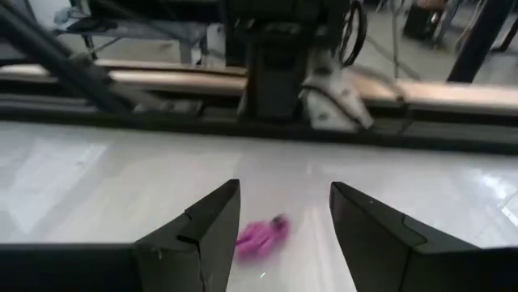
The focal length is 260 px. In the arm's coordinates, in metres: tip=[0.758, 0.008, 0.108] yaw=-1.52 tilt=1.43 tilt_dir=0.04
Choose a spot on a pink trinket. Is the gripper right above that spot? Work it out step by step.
Pink trinket: pixel (261, 236)
Going straight down, the gripper lands at: (277, 281)
Error right in the picture: about -0.010 m
Error up in the picture: about 0.026 m
Picture right, in the arm's axes = (cos(yaw), sin(yaw)) = (cos(-1.52), sin(-1.52)) = (0.051, -0.999)
Picture up, in the arm's axes = (-sin(yaw), cos(yaw)) = (0.999, 0.051)
Move = error right * picture right + error up * picture up = -0.010 * (0.051, -0.999) + 0.026 * (0.999, 0.051) = (0.025, 0.011) m
New position = tip + move = (0.758, 0.008) + (0.025, 0.011) = (0.783, 0.019) m
Length of the move = sqrt(0.025^2 + 0.011^2) = 0.027 m
Lined up (within 0.02 m)? 0.027 >= 0.02, so no
